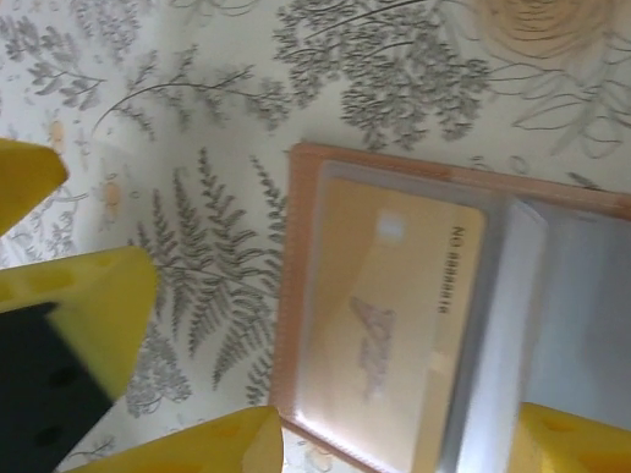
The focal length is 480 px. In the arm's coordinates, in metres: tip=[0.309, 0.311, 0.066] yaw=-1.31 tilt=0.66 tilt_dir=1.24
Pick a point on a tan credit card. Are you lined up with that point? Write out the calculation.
Tan credit card: at (399, 252)
Where the gripper would land if lowered vertically: (487, 353)
Gap right in the picture ≈ -0.029 m
Gap up in the picture ≈ 0.028 m
Picture right, in the arm's axes = (cos(yaw), sin(yaw)) = (cos(-1.31), sin(-1.31)) = (0.258, -0.966)
Picture up, in the arm's axes = (-sin(yaw), cos(yaw)) = (0.966, 0.258)
Move = gap right · picture right + gap up · picture up = -0.029 · (0.258, -0.966) + 0.028 · (0.966, 0.258) = (0.020, 0.035) m
Goal = tip + move = (0.309, 0.311) + (0.020, 0.035) = (0.329, 0.346) m
Length of the move = √(0.020² + 0.035²) = 0.040 m
Lined up (within 0.02 m)? 0.040 ≥ 0.02, so no
